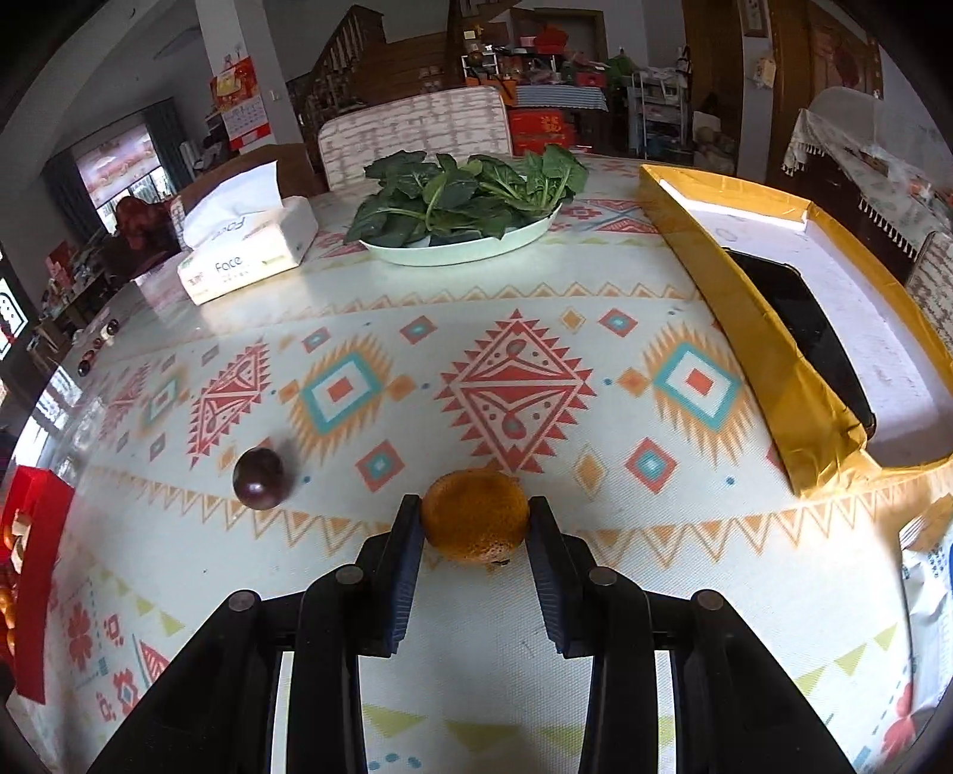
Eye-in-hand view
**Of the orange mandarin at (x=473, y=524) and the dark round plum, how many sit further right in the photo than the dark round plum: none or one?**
one

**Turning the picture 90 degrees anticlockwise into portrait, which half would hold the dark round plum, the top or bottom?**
bottom

